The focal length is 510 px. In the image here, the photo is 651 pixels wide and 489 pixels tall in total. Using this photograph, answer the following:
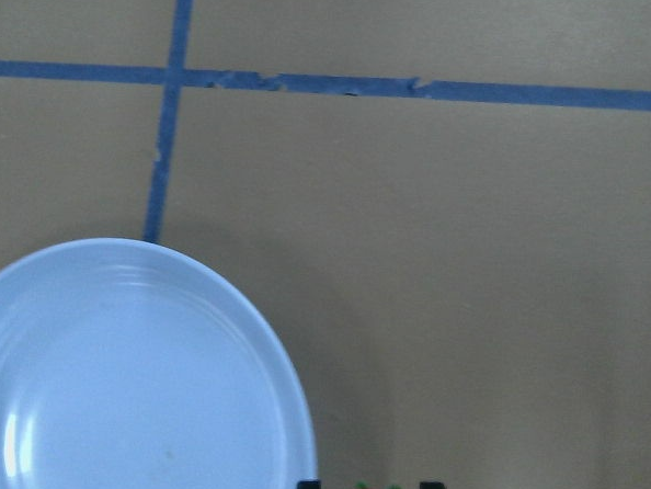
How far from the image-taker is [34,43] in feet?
0.95

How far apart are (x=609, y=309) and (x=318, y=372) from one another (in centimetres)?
13.7

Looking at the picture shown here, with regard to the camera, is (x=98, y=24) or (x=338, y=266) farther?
(x=98, y=24)

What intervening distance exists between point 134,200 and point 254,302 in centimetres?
8.6

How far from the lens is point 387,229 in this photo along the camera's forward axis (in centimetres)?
24.9

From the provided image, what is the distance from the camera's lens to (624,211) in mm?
232

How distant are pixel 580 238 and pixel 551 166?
1.43 inches

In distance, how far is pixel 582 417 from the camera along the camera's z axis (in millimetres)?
226

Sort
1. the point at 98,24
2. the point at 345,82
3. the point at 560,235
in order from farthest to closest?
the point at 98,24 > the point at 345,82 > the point at 560,235

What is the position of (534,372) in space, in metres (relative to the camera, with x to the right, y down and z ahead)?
(0.095, 0.058, 0.232)

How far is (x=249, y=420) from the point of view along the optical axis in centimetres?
24.5

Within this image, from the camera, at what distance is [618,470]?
0.727ft

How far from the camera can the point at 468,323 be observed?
9.38 inches

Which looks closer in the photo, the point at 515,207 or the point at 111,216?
the point at 515,207

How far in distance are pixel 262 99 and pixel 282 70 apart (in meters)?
0.02

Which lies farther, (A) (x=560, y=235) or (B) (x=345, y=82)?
(B) (x=345, y=82)

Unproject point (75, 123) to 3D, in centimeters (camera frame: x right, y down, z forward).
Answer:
(-13.9, -6.7, 28.1)

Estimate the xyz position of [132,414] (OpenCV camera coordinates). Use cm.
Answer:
(-9.6, 8.5, 25.4)

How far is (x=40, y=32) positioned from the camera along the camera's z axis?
0.29 m

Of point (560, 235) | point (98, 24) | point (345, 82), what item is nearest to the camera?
point (560, 235)

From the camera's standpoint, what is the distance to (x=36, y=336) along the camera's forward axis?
0.859 ft

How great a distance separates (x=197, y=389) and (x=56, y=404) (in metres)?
0.08

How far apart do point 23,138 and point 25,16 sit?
0.242 feet
